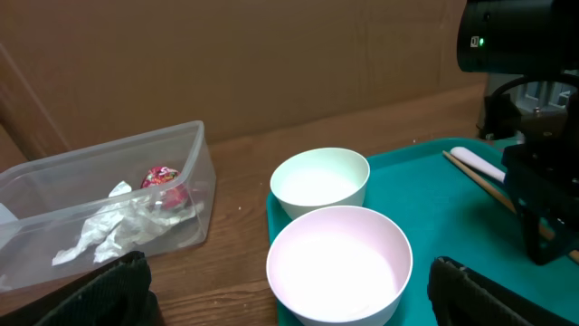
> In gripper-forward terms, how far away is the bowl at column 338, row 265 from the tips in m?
0.136 m.
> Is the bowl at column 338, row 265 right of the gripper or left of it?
Right.
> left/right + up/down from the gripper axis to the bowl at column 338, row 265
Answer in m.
Right by 0.046 m and down by 0.136 m.
